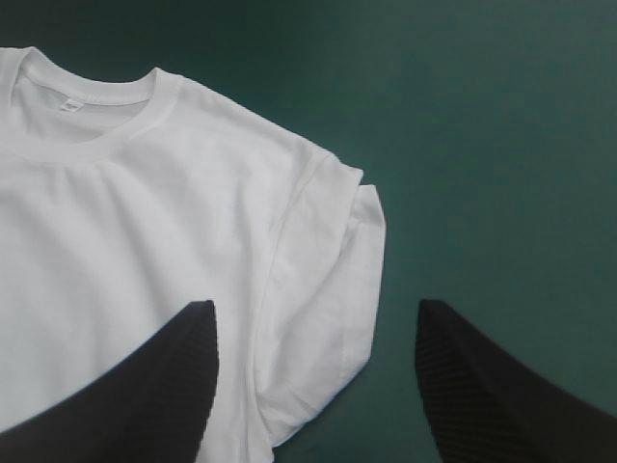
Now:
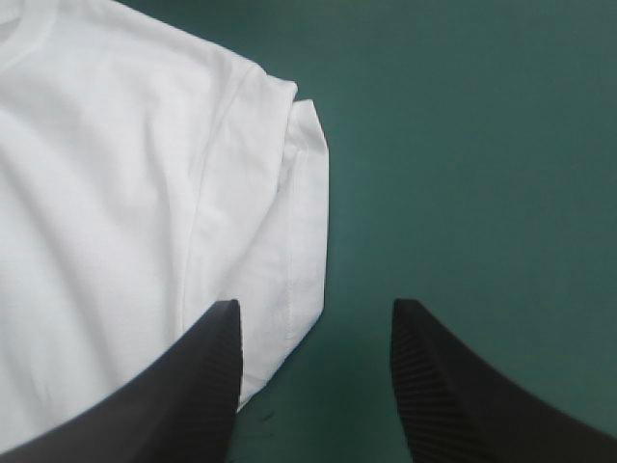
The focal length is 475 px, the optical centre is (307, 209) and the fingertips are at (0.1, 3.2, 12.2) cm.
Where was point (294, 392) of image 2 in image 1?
[341, 425]
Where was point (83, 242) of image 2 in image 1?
[176, 278]
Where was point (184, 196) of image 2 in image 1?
[263, 249]
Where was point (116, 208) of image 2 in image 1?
[207, 254]
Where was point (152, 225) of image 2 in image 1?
[236, 269]
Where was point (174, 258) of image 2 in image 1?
[251, 297]
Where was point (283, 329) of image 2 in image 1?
[337, 367]
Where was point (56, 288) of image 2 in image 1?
[148, 314]
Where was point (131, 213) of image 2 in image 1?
[219, 259]
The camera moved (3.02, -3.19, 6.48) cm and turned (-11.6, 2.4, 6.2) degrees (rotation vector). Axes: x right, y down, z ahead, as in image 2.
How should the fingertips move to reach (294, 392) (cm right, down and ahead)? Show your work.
In image 1: (341, 425)
Lens distortion: small
Without the rotation = (341, 425) rotated by (11.6, -2.4, -6.2) degrees = (336, 314)
Parallax in y = 314 − 392 = -78 px
Pixels from centre = 314 − 209 = 105 px
Depth = (focal length × move down − pixels from centre × move ahead) / parallax = (475 × (-3.19) − 105 × 6.48) / (-78) = (-1515.25 − 680.4) / (-78) = -2195.65 / (-78) = 28.1 cm
Right of the camera = (x − centre x) × depth / focal length = (294 − 307) × 28.1 / 475 = -0.8 cm
Down from the camera = (y − centre y) × depth / focal length = (392 − 209) × 28.1 / 475 = 10.8 cm
From the fingertips = (right, down, depth) − fingertips = (-0.8, 10.8, 28.1) − (0.1, 3.2, 12.2) = (-0.9, 7.6, 15.9) cm
Between the fingers? no
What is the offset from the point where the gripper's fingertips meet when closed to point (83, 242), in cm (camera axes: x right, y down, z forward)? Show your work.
In image 1: (176, 278)
Lens distortion: small
Without the rotation = (176, 278) rotated by (11.6, -2.4, -6.2) degrees = (159, 197)
Parallax in x = 159 − 83 = 76 px
Pixels from centre = 159 − 307 = -148 px
Depth = (focal length × move right − pixels from centre × move ahead) / parallax = (475 × 3.02 − (-148) × 6.48) / 76 = (1434.5 − (-959.04)) / 76 = 2393.54 / 76 = 31.5 cm
Right of the camera ≈ -14.6 cm
Down from the camera ≈ 2.2 cm
From the fingertips = (right, down, depth) − fingertips = (-14.6, 2.2, 31.5) − (0.1, 3.2, 12.2) = (-14.7, -1.0, 19.3) cm
Between the fingers? no
